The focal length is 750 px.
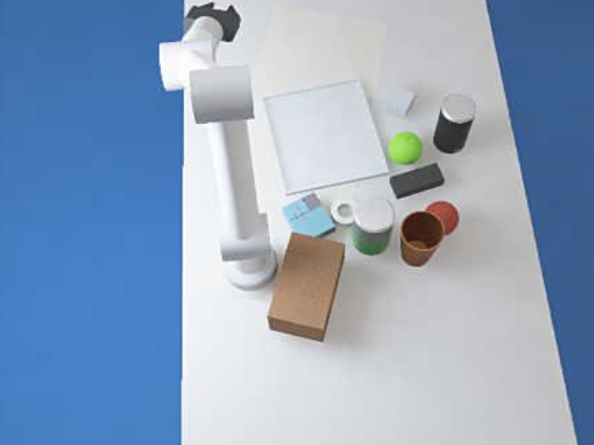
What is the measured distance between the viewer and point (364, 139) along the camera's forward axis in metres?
1.542

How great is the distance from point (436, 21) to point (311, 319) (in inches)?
30.63

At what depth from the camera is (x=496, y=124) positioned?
5.103ft

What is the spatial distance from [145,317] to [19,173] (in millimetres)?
627

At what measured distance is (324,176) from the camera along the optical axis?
4.942ft

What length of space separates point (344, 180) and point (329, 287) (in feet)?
0.867

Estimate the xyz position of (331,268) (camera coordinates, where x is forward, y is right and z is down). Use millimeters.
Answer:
(1339, 62, 83)

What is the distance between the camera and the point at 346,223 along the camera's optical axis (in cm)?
144.2

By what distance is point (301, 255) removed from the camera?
4.435 ft

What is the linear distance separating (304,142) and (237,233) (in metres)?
0.359

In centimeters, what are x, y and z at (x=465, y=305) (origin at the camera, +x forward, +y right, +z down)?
(138.4, 31.2, 15.4)

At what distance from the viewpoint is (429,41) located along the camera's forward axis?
5.424ft

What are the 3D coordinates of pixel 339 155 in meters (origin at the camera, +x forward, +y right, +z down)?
(1.526, 0.087, -0.135)

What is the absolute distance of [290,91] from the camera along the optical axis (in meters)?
1.588

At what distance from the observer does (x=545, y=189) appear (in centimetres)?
223.6

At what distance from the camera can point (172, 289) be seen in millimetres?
2124
